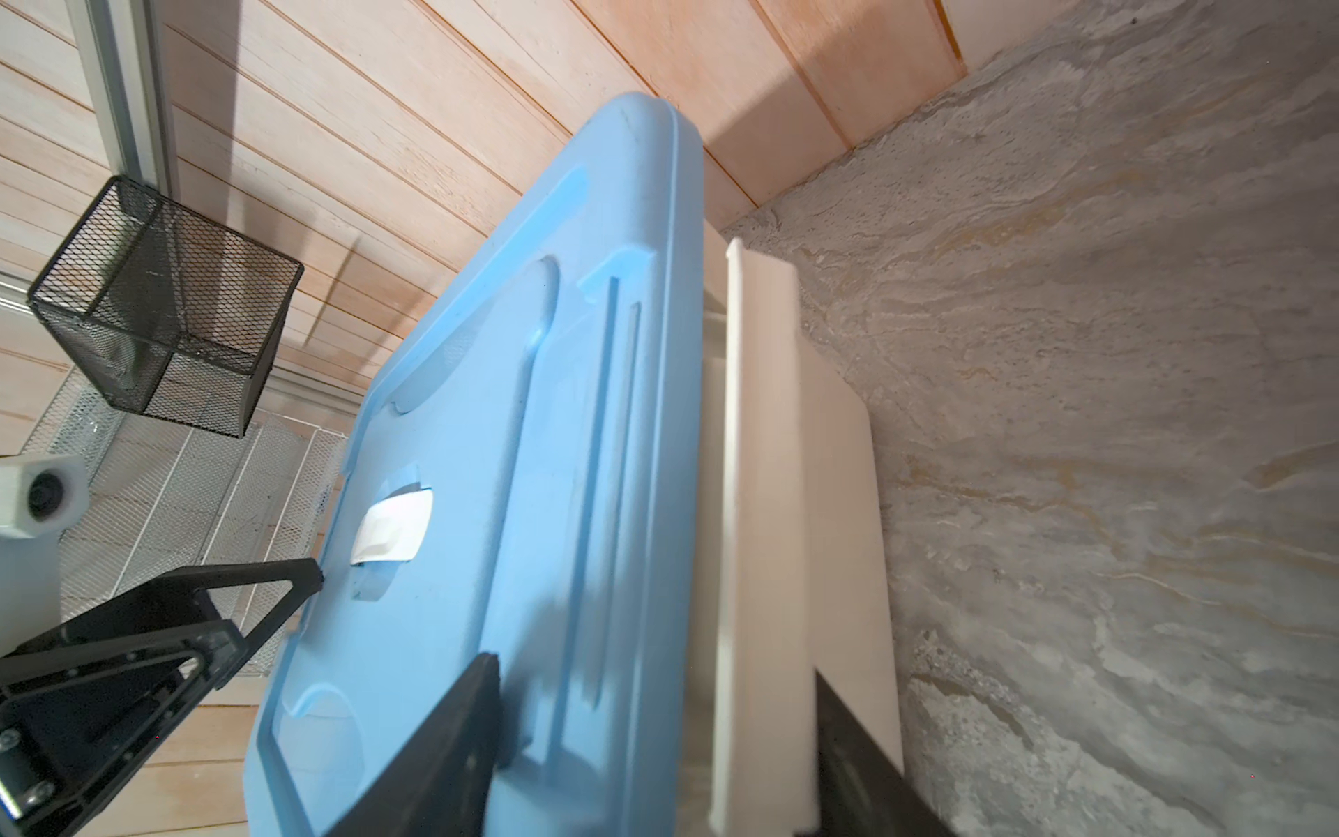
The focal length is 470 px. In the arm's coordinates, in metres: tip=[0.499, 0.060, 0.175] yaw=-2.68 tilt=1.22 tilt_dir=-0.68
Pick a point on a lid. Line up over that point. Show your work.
Lid: at (527, 411)
Going straight down, the gripper lands at: (631, 677)
Offset right in the image ≈ -0.025 m
Offset up in the image ≈ 0.064 m
Image right, in the arm's axes = (cos(yaw), sin(yaw)) = (cos(-2.68), sin(-2.68)) = (-0.895, -0.445)
Image up, in the arm's axes = (-sin(yaw), cos(yaw)) = (0.445, -0.895)
Move = offset right · image right + offset up · image up = -0.025 · (-0.895, -0.445) + 0.064 · (0.445, -0.895) = (0.051, -0.046) m
Target = tip + move = (0.499, 0.060) + (0.051, -0.046) = (0.550, 0.014) m
Length of the move = √(0.051² + (-0.046)²) = 0.069 m
Lined up to begin with (within 0.02 m)? 0.069 ≥ 0.02, so no
